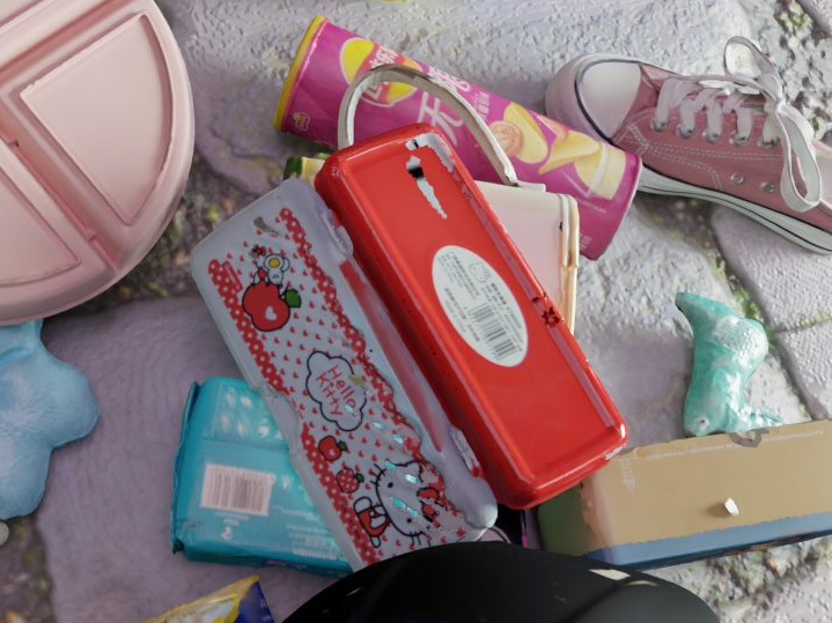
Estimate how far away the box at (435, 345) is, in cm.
51.9
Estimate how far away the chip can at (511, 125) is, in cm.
63.4
